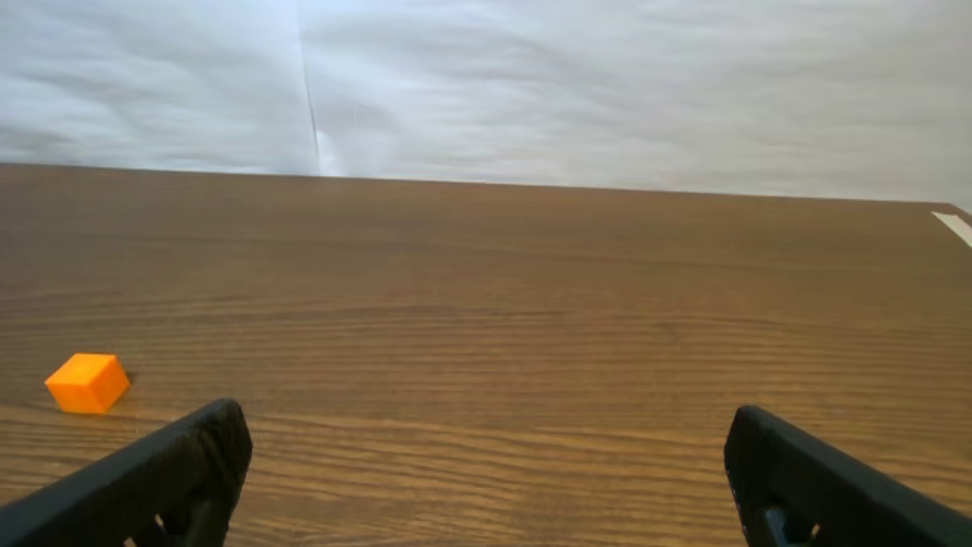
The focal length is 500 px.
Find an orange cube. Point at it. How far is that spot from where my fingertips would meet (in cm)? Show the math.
Where the fingertips would meet: pixel (485, 432), depth ≈ 9.9 cm
Orange cube: pixel (85, 385), depth ≈ 29.8 cm
Forward = object depth − fingertip depth = 29.8 − 9.9 = 19.9 cm
Right of the fingertips ≈ -24.1 cm
Down from the fingertips ≈ 3.4 cm
Total distance = √(forward² + right² + down²) = √(19.9² + (-24.1)² + 3.4²) = 31.4 cm
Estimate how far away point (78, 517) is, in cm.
6.2
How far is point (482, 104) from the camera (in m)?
0.575
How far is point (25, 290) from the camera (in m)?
0.416
